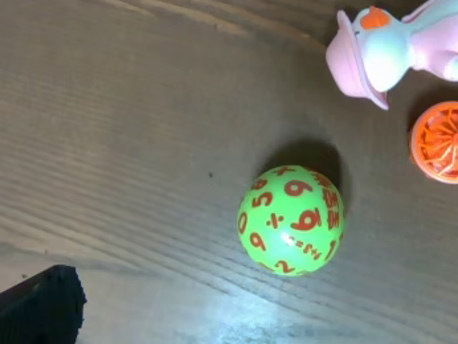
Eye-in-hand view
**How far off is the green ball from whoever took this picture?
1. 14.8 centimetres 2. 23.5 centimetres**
2

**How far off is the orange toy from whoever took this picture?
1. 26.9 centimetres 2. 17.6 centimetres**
1

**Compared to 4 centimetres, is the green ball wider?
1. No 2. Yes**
2

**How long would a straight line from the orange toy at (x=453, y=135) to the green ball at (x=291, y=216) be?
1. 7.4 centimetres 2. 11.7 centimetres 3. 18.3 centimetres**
2

